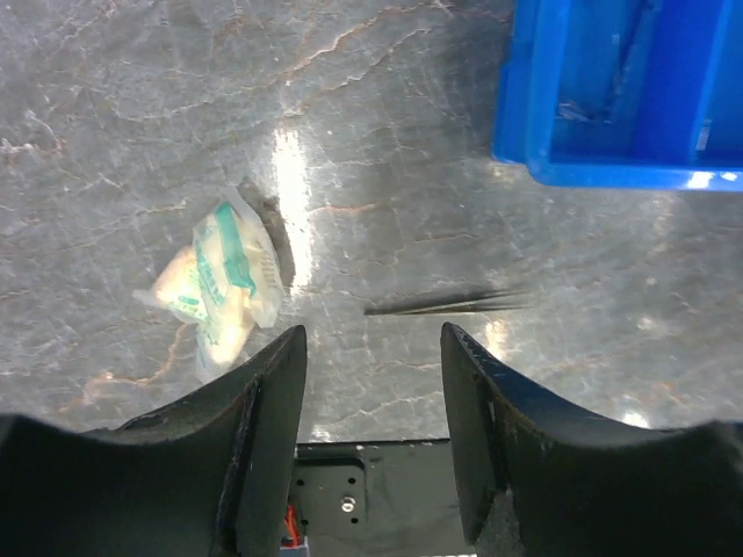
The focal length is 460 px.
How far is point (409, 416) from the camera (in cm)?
34.5
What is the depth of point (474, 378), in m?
0.098
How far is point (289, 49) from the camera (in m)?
0.264
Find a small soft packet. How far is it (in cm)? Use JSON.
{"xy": [215, 291], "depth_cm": 25.9}
